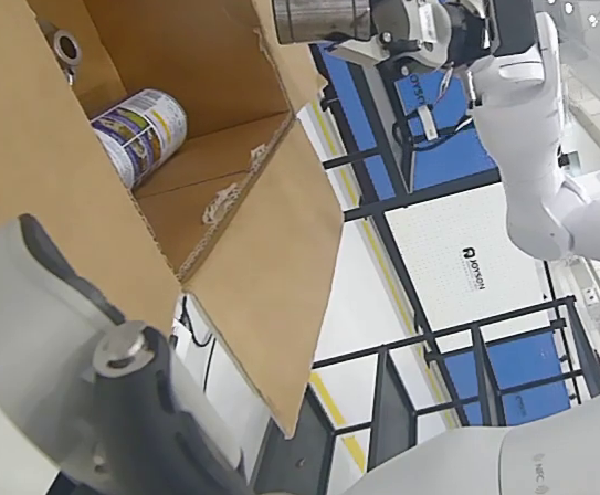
**Question:** Say which is nearer to the lens: the spot at pixel (260, 86) or the spot at pixel (551, 351).
**Answer:** spot at pixel (260, 86)

**Question:** please estimate depth for the spot at pixel (305, 457)
In mm, please. Number only.
**Answer:** 1916

**Question:** The spot at pixel (168, 248) nearer to the lens than the spot at pixel (368, 312)? (Y/N)
**Answer:** Y.

**Question:** Am I right that the spot at pixel (287, 91) is closer to the camera than the spot at pixel (179, 249), or not? (Y/N)
**Answer:** N.

